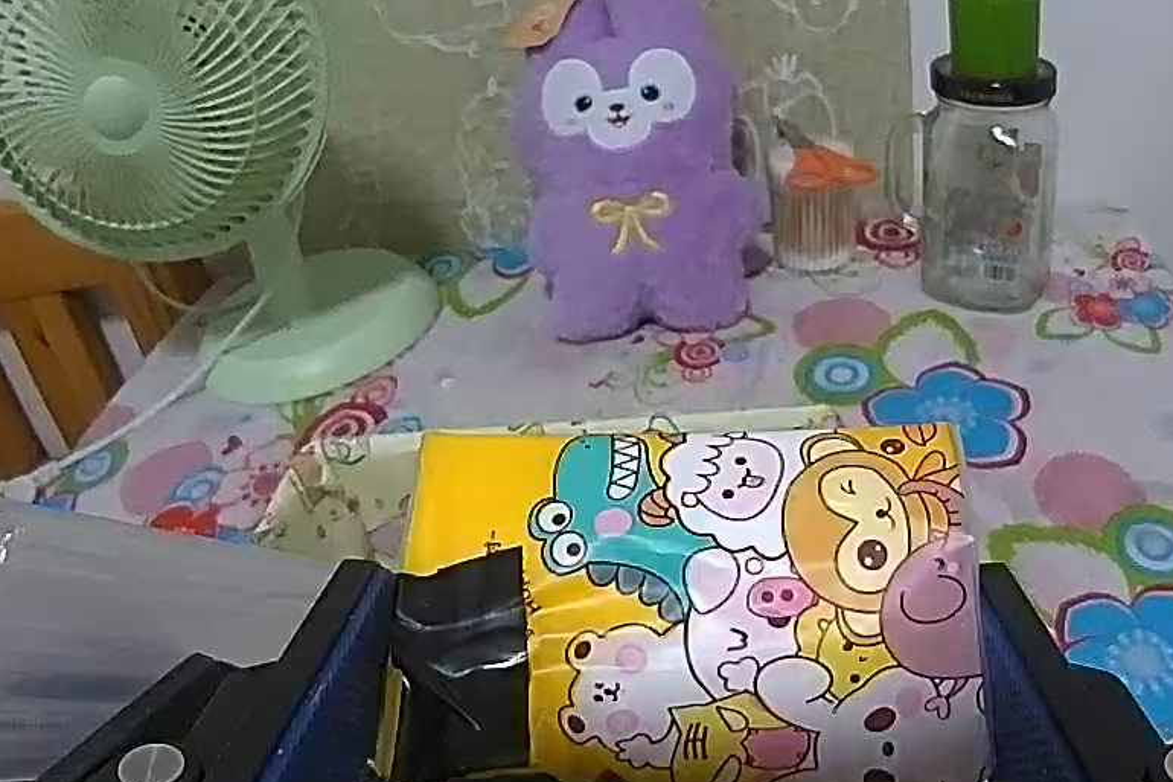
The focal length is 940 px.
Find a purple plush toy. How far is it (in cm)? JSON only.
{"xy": [643, 223], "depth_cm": 52.6}
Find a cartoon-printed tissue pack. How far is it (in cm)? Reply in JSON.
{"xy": [753, 615], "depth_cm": 10.7}
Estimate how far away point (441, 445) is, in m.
0.125
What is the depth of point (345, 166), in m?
0.660
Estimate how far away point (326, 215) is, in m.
0.682
